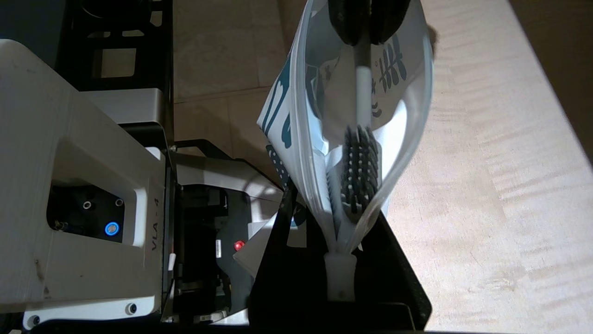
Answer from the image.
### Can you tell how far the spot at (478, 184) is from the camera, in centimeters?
22.3 cm, roughly.

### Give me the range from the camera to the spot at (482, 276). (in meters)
Roughly 0.202 m.

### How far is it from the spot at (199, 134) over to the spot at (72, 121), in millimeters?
About 875 mm.

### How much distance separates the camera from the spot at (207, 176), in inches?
That's 29.4 in.

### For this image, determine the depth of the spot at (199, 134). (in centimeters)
About 105.4 cm from the camera.

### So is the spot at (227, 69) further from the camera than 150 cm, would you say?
No.

